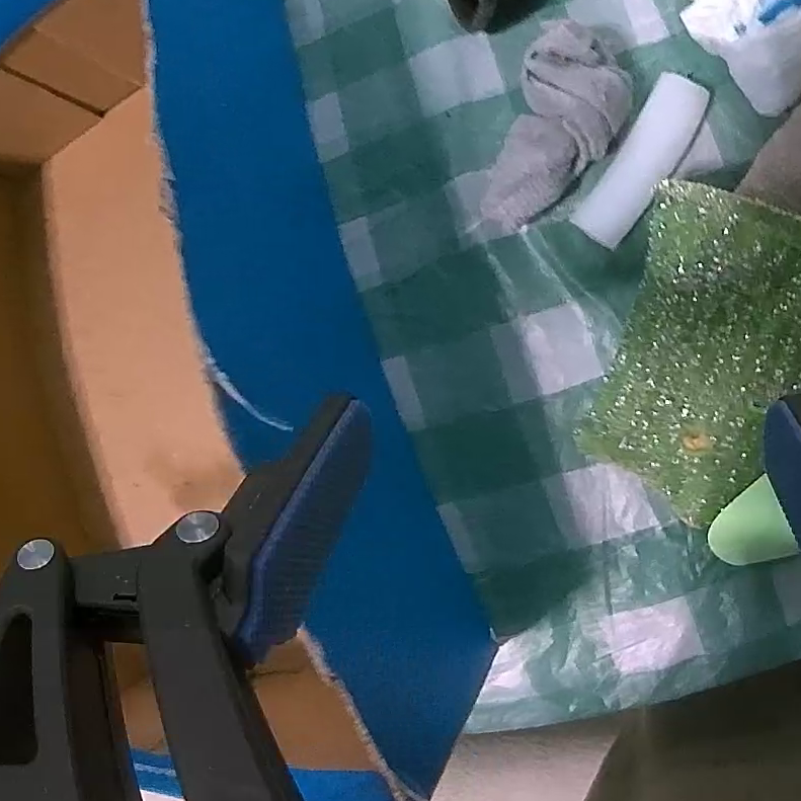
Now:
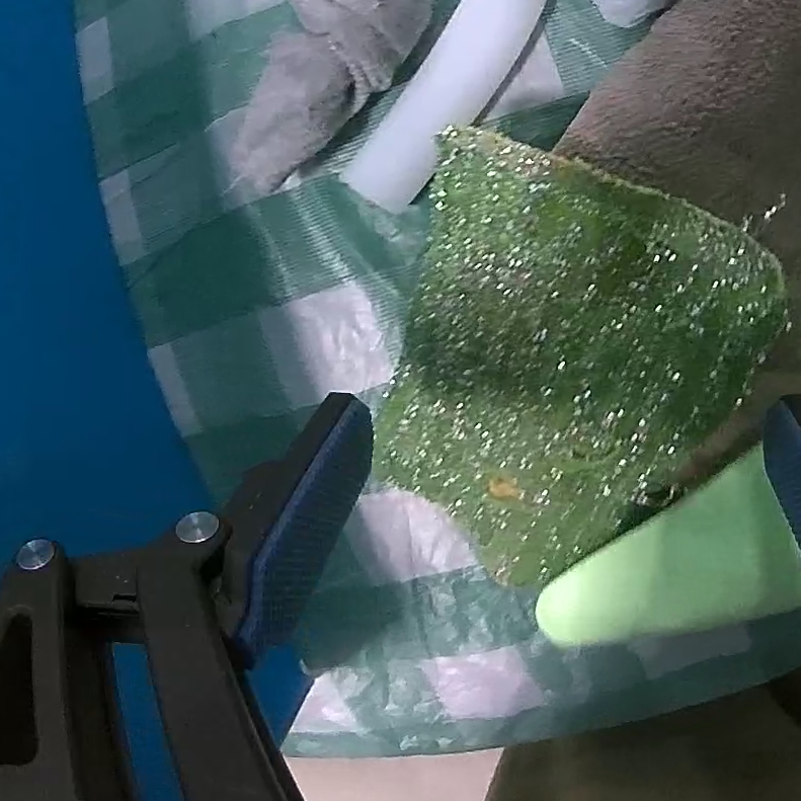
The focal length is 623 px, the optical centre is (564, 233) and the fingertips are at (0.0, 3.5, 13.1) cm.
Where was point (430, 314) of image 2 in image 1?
[651, 312]
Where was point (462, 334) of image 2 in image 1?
[676, 322]
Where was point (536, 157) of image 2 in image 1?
[731, 198]
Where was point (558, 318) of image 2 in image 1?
[745, 304]
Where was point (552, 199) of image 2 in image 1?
[742, 225]
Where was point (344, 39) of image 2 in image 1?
[579, 121]
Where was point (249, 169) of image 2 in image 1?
[499, 214]
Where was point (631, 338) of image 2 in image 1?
[793, 315]
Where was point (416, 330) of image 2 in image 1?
[637, 326]
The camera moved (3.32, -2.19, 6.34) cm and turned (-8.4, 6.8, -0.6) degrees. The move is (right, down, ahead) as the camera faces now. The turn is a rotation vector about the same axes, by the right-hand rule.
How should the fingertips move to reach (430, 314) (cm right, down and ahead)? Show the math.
In image 1: (651, 312)
Lens distortion: small
With the camera's turn undone = (651, 312) rotated by (8.4, -6.8, 0.6) degrees = (576, 220)
Parallax in x = 576 - 430 = 146 px
Pixels from centre = 576 - 564 = 12 px
Depth = (focal length × move right - pixels from centre × move ahead) / parallax = (623 × 3.32 - 12 × 6.34) / 146 = (2068.36 - 76.08) / 146 = 1992.28 / 146 = 13.6 cm
Right of the camera = (x - centre x) × depth / focal length = (430 - 564) × 13.6 / 623 = -2.9 cm
Down from the camera = (y - centre y) × depth / focal length = (314 - 233) × 13.6 / 623 = 1.8 cm
Offset = (right, down, depth) - fingertips = (-2.9, 1.8, 13.6) - (0.0, 3.5, 13.1) = (-2.9, -1.7, 0.5) cm
Between the fingers? maybe
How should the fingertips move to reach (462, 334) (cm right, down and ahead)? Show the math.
In image 1: (676, 322)
Lens distortion: small
With the camera's turn undone = (676, 322) rotated by (8.4, -6.8, 0.6) degrees = (600, 230)
Parallax in x = 600 - 462 = 138 px
Pixels from centre = 600 - 564 = 36 px
Depth = (focal length × move right - pixels from centre × move ahead) / parallax = (623 × 3.32 - 36 × 6.34) / 138 = (2068.36 - 228.24) / 138 = 1840.12 / 138 = 13.3 cm
Right of the camera = (x - centre x) × depth / focal length = (462 - 564) × 13.3 / 623 = -2.2 cm
Down from the camera = (y - centre y) × depth / focal length = (334 - 233) × 13.3 / 623 = 2.2 cm
Offset = (right, down, depth) - fingertips = (-2.2, 2.2, 13.3) - (0.0, 3.5, 13.1) = (-2.2, -1.3, 0.2) cm
Between the fingers? maybe
